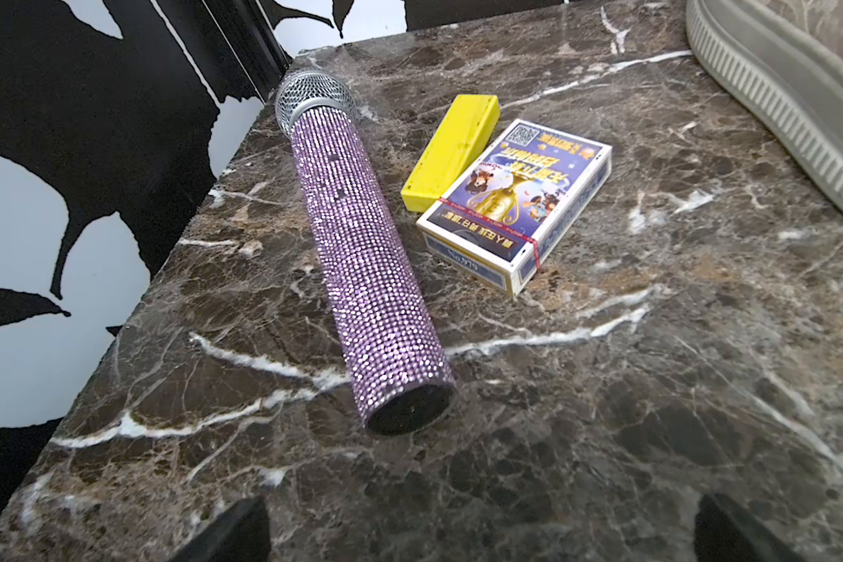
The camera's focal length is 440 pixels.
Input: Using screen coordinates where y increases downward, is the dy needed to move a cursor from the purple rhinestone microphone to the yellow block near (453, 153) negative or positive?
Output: negative
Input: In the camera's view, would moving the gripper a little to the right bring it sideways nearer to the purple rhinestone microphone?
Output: no
